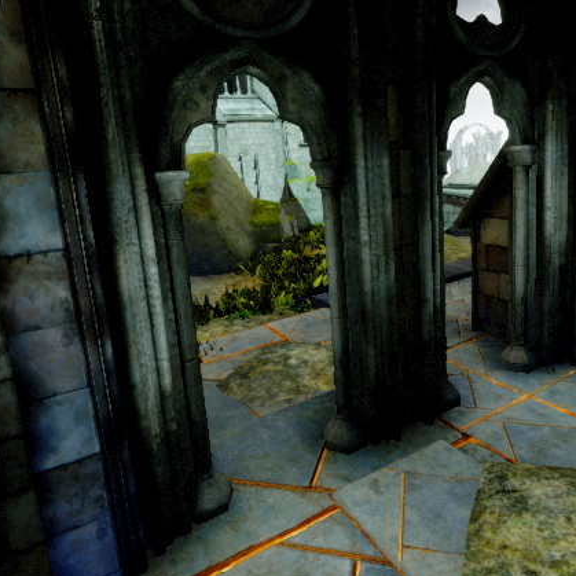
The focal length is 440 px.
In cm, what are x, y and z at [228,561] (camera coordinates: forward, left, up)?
(269, 33, -154)

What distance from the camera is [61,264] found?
6.50 ft

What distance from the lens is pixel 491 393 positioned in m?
4.17

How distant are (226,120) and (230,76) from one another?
23879 millimetres

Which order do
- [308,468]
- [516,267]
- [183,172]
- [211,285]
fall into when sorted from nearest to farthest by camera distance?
[183,172] → [308,468] → [516,267] → [211,285]

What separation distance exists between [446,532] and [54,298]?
252 centimetres

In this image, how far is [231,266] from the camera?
11557 mm

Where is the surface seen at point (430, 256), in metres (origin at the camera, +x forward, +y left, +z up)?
(3.45, -1.13, 0.26)

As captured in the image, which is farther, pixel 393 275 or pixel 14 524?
pixel 393 275

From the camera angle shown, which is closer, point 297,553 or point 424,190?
point 297,553

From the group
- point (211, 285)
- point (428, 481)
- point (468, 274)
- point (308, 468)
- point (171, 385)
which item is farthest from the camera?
point (211, 285)

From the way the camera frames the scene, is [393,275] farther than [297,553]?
Yes

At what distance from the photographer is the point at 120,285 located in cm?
232

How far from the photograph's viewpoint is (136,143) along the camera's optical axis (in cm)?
227

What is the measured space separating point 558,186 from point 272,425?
11.4ft

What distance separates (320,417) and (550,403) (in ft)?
6.57

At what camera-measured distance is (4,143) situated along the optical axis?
178 centimetres

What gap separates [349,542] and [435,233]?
7.19 ft

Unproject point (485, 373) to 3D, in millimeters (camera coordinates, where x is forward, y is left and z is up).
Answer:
(4560, -2013, -839)

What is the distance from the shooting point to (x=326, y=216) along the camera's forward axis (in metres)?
3.12

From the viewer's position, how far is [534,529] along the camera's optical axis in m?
2.56

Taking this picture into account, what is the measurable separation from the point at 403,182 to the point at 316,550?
8.09 feet

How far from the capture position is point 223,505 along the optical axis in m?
3.03
